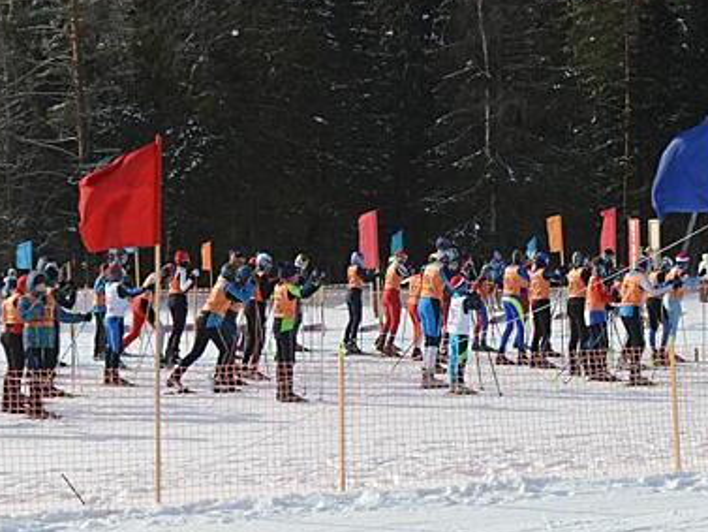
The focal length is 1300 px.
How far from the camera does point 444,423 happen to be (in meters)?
14.0

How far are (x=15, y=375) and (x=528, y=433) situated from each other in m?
5.79

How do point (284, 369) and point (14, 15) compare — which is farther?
point (14, 15)

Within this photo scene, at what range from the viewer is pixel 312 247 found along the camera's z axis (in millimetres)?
47451

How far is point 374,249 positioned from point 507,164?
23894mm

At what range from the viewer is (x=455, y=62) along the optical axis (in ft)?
156

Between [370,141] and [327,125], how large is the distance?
190 centimetres

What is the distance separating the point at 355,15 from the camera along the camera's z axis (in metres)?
48.5

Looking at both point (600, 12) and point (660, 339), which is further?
point (600, 12)

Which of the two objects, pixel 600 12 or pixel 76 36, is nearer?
pixel 76 36

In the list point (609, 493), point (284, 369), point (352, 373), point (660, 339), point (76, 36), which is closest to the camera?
point (609, 493)

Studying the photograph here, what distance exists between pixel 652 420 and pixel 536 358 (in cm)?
546

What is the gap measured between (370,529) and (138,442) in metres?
4.57

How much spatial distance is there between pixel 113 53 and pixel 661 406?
30648mm

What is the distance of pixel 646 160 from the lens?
47.2 metres

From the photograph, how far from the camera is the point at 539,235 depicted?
156ft

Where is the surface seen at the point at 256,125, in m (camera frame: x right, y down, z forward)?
(-3.36, -4.85, 44.68)

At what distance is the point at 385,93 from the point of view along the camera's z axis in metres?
48.8

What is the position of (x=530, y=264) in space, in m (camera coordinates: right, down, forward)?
(2.83, -0.03, 20.90)

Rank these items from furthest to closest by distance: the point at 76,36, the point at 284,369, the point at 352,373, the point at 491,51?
1. the point at 491,51
2. the point at 76,36
3. the point at 352,373
4. the point at 284,369

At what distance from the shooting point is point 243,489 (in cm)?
1036

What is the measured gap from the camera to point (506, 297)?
19.9 m

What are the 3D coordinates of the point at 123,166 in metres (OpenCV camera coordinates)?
(-1.82, -0.78, 10.19)
